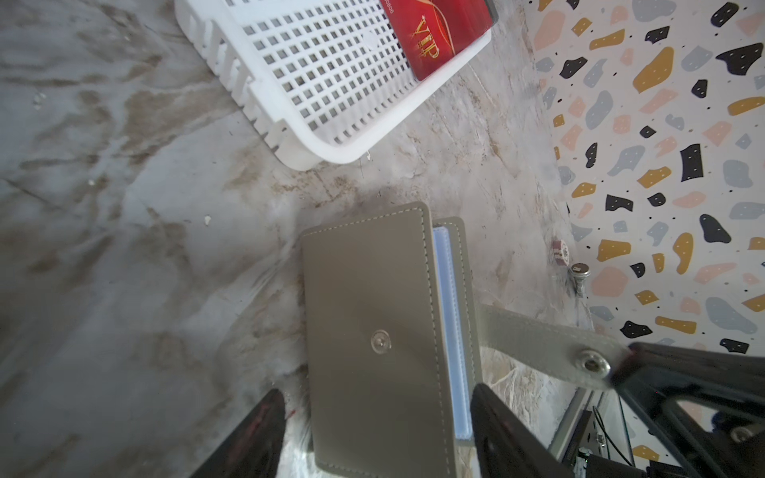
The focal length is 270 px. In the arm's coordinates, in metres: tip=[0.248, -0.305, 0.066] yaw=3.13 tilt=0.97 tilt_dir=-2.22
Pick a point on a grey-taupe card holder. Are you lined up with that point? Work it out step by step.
Grey-taupe card holder: pixel (372, 330)
Where the gripper would land if it went straight down: (345, 390)
Error right in the image ≈ 0.003 m
Error up in the image ≈ 0.022 m
Image right, in the arm's axes = (cos(yaw), sin(yaw)) = (cos(3.13), sin(3.13)) = (-1.000, 0.012)
Image up, in the arm's axes = (-sin(yaw), cos(yaw)) = (-0.012, -1.000)
Move = error right * image right + error up * image up = 0.003 * (-1.000, 0.012) + 0.022 * (-0.012, -1.000) = (-0.003, -0.022) m
New position = tip + move = (0.248, -0.305) + (-0.003, -0.022) = (0.245, -0.327) m
Distance to move = sqrt((-0.003)^2 + (-0.022)^2) = 0.022 m
Lined up (within 0.02 m)? 0.022 >= 0.02, so no
